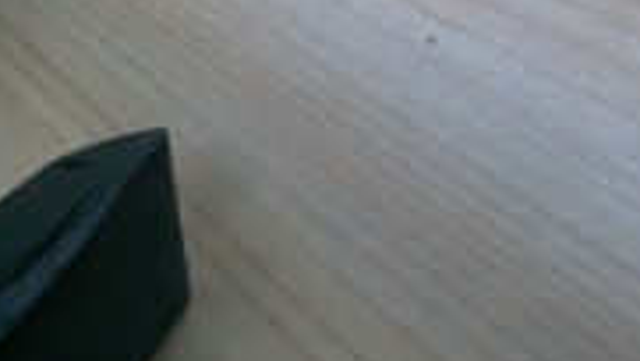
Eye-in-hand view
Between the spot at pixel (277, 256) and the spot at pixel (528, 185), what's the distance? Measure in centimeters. approx. 4.6 centimeters
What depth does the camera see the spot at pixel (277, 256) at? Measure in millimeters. approx. 139 millimeters
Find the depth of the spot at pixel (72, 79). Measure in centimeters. approx. 16.0 centimeters
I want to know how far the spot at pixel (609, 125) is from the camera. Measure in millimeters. approx. 136 millimeters
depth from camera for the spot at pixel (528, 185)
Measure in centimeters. approx. 13.5 centimeters
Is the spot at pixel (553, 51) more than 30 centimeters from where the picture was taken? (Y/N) N
